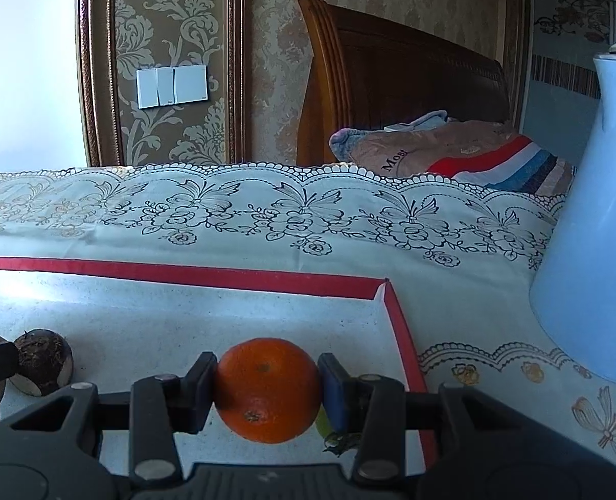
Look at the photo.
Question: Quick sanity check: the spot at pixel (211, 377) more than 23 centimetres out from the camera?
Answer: no

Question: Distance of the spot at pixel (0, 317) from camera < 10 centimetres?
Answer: no

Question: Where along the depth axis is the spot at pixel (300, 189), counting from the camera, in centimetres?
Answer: 45.9 centimetres

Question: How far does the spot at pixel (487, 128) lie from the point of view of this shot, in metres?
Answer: 1.510 metres

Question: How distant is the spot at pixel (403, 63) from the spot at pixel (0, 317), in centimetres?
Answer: 141.9 centimetres

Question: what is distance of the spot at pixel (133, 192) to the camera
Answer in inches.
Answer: 17.1 inches

